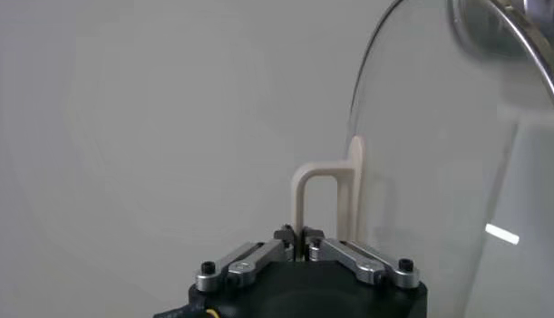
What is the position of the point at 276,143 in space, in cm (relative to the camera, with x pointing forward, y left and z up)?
(51.2, 0.1, 2.6)

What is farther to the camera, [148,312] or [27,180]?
[148,312]

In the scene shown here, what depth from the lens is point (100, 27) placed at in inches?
19.22

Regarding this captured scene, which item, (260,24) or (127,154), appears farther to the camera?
(127,154)

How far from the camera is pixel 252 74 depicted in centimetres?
48.5

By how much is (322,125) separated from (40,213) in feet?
1.81

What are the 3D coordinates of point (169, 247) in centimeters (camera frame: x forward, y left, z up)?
(57.1, 20.7, -17.0)

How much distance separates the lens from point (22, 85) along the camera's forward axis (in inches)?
20.25

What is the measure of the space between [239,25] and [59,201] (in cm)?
46.1

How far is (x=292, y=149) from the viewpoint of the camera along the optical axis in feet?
1.68

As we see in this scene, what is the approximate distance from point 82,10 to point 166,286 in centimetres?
51.5

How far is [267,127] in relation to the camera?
1.657 ft

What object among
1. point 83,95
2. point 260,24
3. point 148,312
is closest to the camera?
point 260,24

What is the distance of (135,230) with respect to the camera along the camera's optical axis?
566 mm

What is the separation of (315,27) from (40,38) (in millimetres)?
452

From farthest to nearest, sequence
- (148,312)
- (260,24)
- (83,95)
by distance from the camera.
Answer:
1. (148,312)
2. (83,95)
3. (260,24)

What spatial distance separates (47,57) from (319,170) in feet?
1.74

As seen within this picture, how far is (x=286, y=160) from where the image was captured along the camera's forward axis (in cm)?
51.8

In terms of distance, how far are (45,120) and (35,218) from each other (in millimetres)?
194

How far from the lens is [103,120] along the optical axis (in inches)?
20.56

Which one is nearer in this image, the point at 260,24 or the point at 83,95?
the point at 260,24

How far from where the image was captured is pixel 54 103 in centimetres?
51.9

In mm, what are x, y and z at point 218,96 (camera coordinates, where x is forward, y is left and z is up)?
(498, 96, 104)
